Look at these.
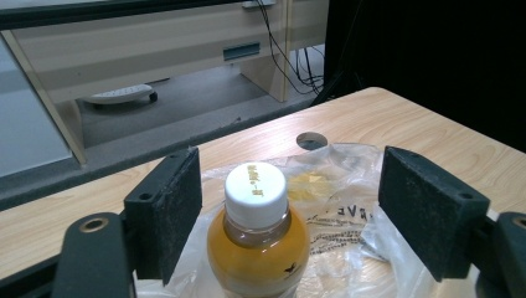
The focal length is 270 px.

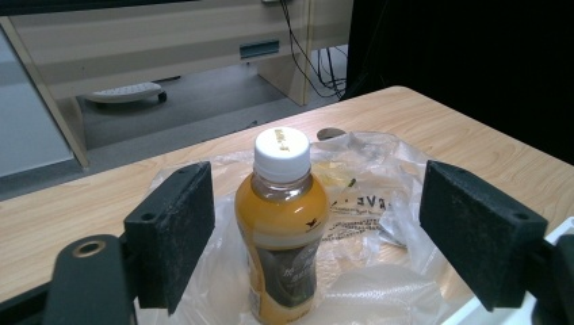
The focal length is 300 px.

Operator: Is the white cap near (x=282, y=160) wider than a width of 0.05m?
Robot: Nope.
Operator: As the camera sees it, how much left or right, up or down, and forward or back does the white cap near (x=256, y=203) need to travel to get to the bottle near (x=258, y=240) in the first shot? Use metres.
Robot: 0.001m right; 0.021m down; 0.012m forward.
